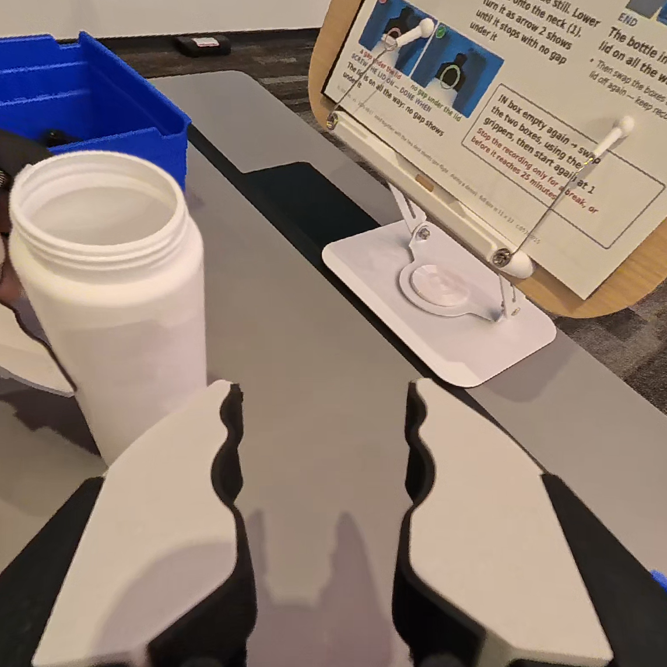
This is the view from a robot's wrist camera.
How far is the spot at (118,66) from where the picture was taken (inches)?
~20.7 in
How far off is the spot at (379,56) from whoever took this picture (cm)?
~40.2 cm
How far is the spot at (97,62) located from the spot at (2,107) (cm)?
~10.9 cm
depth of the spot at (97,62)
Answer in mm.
~557 mm
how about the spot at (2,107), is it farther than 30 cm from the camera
yes
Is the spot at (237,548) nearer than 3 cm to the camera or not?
no
